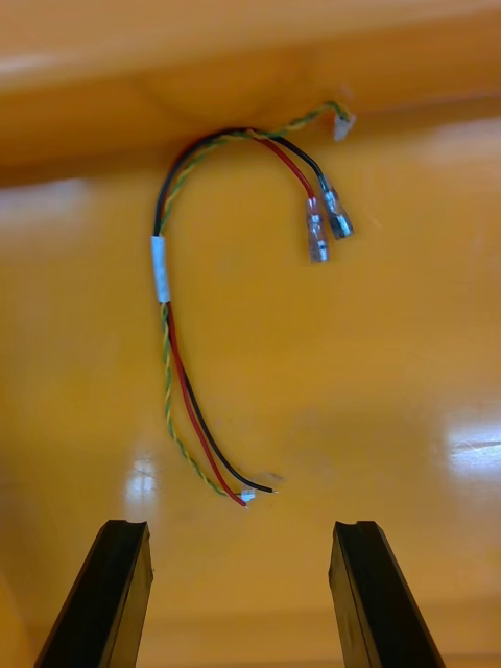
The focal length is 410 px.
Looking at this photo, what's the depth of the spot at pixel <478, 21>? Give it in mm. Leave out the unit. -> 79
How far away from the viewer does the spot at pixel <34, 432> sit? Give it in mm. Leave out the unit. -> 178
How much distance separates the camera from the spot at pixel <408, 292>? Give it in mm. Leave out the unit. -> 153
